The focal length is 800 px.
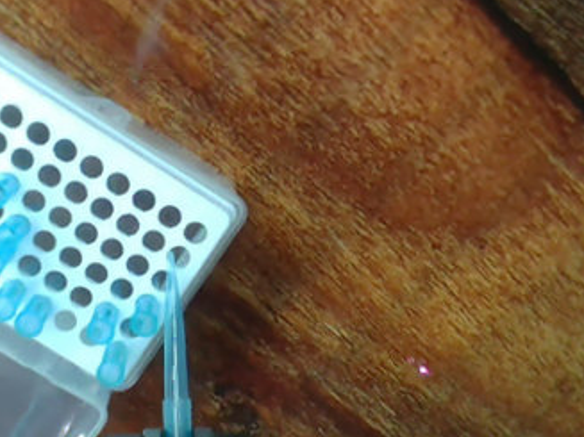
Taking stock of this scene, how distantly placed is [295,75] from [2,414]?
0.190 metres

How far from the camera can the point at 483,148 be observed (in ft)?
1.107

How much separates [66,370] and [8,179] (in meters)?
0.082

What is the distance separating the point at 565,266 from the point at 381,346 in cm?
8.2

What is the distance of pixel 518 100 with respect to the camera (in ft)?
1.098

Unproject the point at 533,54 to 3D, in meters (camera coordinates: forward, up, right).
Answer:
(0.331, 0.064, 0.093)

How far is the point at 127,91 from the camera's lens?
12.45 inches

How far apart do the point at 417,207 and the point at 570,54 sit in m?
0.083

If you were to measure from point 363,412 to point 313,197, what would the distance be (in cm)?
9.9

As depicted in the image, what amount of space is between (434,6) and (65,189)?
0.160m

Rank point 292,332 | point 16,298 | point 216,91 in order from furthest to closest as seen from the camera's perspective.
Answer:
1. point 292,332
2. point 216,91
3. point 16,298

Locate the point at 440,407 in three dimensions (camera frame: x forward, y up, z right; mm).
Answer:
(362, -82, 64)

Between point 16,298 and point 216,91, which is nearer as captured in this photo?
point 16,298

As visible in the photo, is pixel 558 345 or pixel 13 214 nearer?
pixel 13 214

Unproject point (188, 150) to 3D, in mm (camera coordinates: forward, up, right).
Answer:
(324, 28, -42)

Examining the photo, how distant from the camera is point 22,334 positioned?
256 mm

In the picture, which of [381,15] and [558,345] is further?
[558,345]

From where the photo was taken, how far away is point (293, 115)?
0.326 meters

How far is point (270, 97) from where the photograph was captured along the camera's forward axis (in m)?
0.323

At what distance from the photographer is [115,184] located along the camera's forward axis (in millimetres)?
268

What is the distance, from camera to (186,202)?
10.70 inches

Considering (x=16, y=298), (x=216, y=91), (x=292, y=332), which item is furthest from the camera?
(x=292, y=332)

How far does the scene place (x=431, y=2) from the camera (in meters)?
0.322
